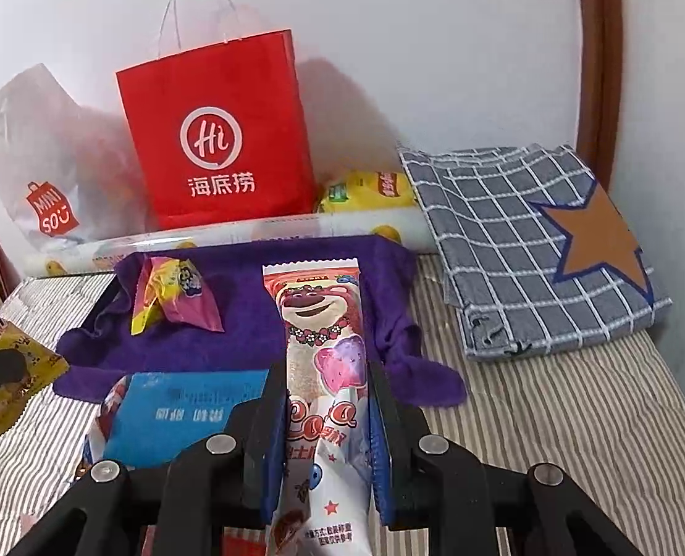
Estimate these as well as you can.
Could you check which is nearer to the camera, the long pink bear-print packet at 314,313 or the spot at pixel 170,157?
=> The long pink bear-print packet at 314,313 is nearer.
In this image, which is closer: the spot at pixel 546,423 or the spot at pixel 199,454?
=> The spot at pixel 199,454 is closer.
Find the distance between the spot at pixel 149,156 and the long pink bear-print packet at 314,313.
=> My estimate is 44.6 cm.
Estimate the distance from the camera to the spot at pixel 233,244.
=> Somewhere near 44.8 cm.
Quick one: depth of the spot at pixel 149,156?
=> It's 44.7 cm away.
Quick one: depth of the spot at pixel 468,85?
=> About 50.0 cm.
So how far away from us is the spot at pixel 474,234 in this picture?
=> 39.2 cm.
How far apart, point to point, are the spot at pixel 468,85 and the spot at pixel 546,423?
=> Close to 47.2 cm.
